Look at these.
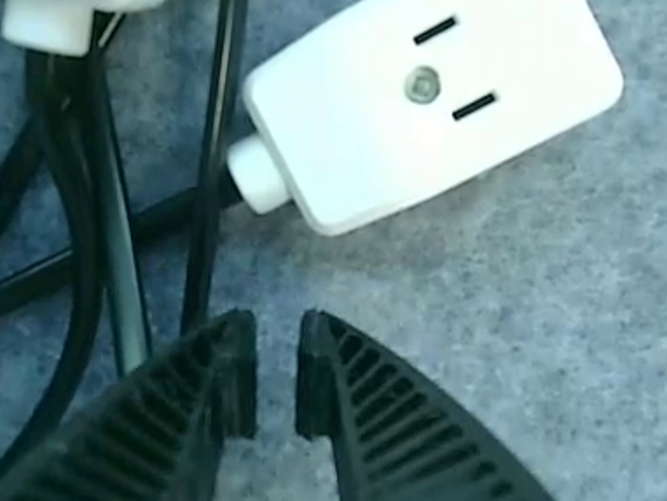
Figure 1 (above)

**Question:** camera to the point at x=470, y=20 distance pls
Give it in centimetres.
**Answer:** 11.1cm from the camera.

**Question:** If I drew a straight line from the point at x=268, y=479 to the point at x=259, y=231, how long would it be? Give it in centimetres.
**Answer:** Straight line: 4.0cm.

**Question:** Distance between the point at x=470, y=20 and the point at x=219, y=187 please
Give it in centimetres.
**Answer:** Looks like 4.5cm.

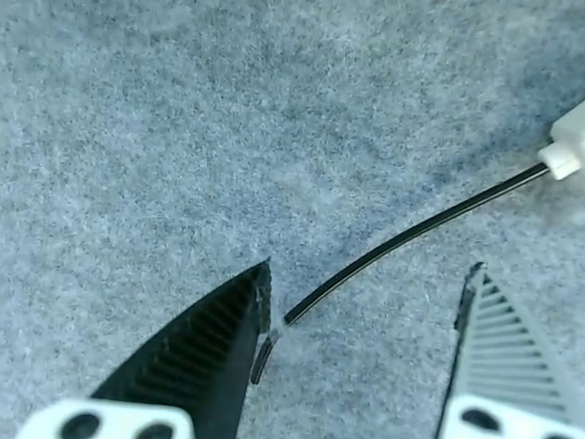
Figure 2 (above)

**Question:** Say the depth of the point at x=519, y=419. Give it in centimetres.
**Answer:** The point at x=519, y=419 sits about 7.6cm away.

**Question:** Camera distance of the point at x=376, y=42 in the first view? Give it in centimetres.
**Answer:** It's about 11.2cm away.

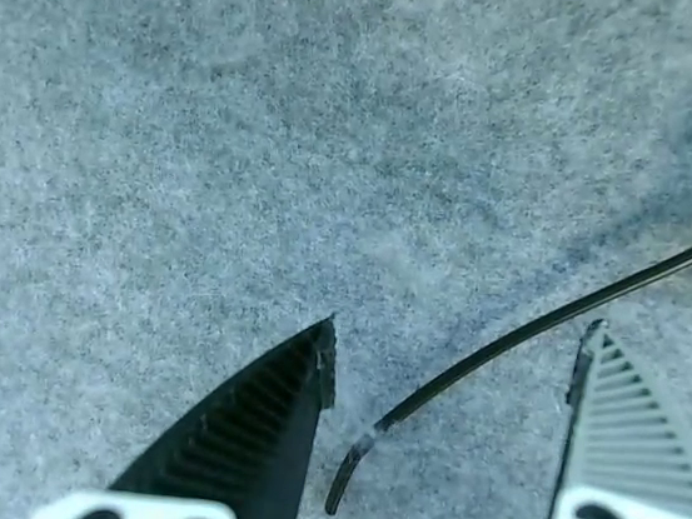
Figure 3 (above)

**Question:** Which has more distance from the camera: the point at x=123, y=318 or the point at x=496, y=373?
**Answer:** My answer is the point at x=123, y=318.

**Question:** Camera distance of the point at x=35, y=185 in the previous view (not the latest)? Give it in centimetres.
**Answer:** It's roughly 19.0cm from the lens.

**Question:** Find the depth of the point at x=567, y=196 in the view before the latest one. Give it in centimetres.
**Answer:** Somewhere near 15.2cm.

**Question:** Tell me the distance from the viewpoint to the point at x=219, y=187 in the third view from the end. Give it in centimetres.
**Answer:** The point at x=219, y=187 in the third view from the end sits about 12.1cm away.

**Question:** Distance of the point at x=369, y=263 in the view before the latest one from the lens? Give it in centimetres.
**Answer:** Around 16.3cm.

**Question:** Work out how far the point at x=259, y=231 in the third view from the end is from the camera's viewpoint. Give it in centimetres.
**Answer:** About 13.0cm from the camera.

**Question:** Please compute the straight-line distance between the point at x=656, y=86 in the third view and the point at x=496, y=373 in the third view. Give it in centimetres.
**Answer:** It comes to 8.7cm.

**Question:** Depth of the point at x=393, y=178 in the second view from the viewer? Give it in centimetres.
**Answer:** Close to 16.1cm.

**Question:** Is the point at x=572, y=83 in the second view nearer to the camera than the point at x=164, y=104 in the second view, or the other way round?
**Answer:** I'd say the point at x=572, y=83 in the second view.

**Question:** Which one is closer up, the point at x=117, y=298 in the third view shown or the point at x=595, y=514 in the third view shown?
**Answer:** Pretty sure it's the point at x=595, y=514 in the third view shown.

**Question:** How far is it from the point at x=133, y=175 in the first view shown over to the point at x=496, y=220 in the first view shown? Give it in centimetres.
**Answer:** 6.1cm or so.

